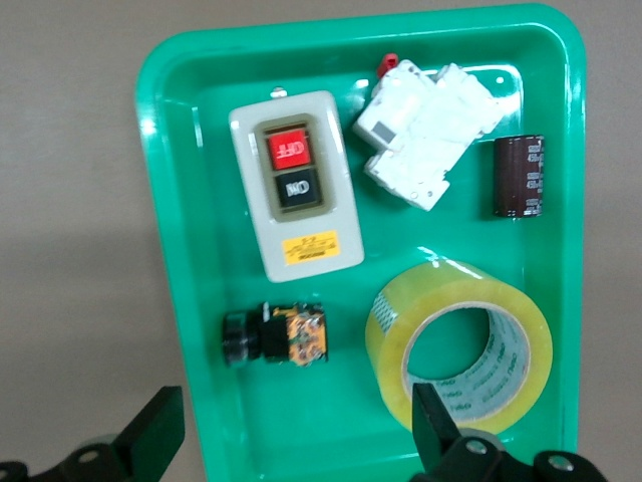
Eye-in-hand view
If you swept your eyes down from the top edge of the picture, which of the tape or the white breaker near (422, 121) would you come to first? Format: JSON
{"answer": "the white breaker"}
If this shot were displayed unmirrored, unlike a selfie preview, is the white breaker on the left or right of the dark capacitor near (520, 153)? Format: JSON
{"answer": "left"}
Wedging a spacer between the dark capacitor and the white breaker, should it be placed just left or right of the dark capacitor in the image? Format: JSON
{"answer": "left"}
